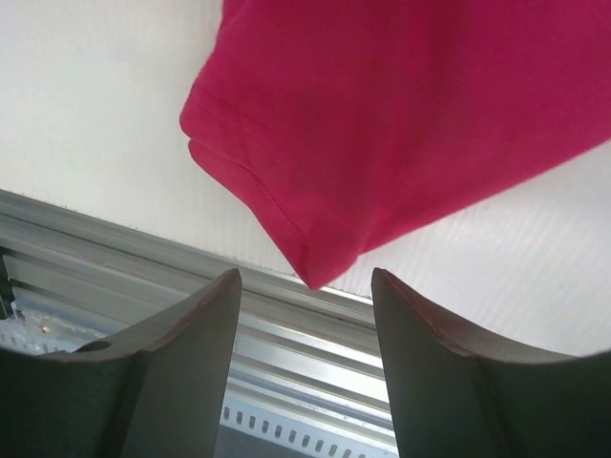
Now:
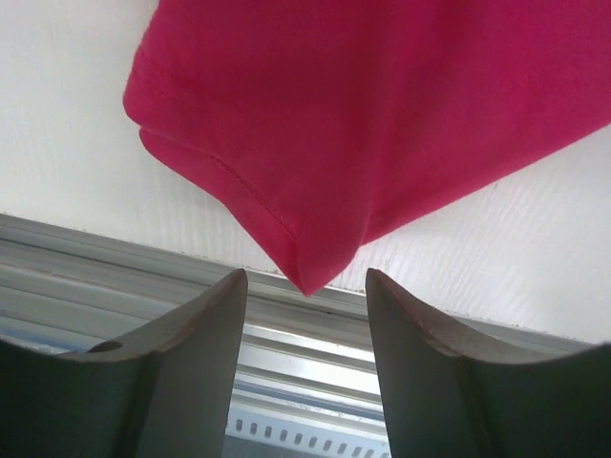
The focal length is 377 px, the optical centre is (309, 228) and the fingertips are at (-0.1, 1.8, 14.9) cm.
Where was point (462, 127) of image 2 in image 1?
[453, 152]
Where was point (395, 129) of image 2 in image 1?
[396, 152]
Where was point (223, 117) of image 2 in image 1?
[254, 135]
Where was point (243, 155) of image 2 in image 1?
[269, 167]
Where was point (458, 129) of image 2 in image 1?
[450, 154]
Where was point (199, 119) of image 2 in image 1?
[233, 135]
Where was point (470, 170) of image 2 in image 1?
[460, 191]
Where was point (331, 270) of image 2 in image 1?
[336, 273]
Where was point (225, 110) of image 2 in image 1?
[255, 129]
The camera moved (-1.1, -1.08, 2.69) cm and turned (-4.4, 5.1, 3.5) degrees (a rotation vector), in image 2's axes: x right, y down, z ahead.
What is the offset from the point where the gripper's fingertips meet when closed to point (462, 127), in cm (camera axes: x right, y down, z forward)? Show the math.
Match in image 1: (453, 152)
Lens distortion: small
Corrected for the turn = (453, 152) rotated by (4.4, -5.1, -3.5) degrees = (412, 116)
Disparity in x = 412 - 462 = -50 px
Pixels from centre = 412 - 309 = 103 px
Depth = (focal length * move right - pixels from centre * move ahead) / disparity = (377 * (-1.1) - 103 * 2.69) / (-50) = (-414.7 - 277.07) / (-50) = -691.77 / (-50) = 13.8 cm
Right of the camera = (x - centre x) * depth / focal length = (462 - 309) * 13.8 / 377 = 5.6 cm
Down from the camera = (y - centre y) * depth / focal length = (127 - 228) * 13.8 / 377 = -3.7 cm
From the fingertips = (right, down, depth) - fingertips = (5.6, -3.7, 13.8) - (-0.1, 1.8, 14.9) = (5.7, -5.5, -1.1) cm
Between the fingers? no
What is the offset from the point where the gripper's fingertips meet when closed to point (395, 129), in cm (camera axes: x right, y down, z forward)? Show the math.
Match in image 1: (396, 152)
Lens distortion: small
Corrected for the turn = (396, 152) rotated by (4.4, -5.1, -3.5) degrees = (357, 119)
Disparity in x = 357 - 395 = -38 px
Pixels from centre = 357 - 309 = 48 px
Depth = (focal length * move right - pixels from centre * move ahead) / disparity = (377 * (-1.1) - 48 * 2.69) / (-38) = (-414.7 - 129.12) / (-38) = -543.82 / (-38) = 14.3 cm
Right of the camera = (x - centre x) * depth / focal length = (395 - 309) * 14.3 / 377 = 3.3 cm
Down from the camera = (y - centre y) * depth / focal length = (129 - 228) * 14.3 / 377 = -3.8 cm
From the fingertips = (right, down, depth) - fingertips = (3.3, -3.8, 14.3) - (-0.1, 1.8, 14.9) = (3.4, -5.6, -0.6) cm
Between the fingers? no
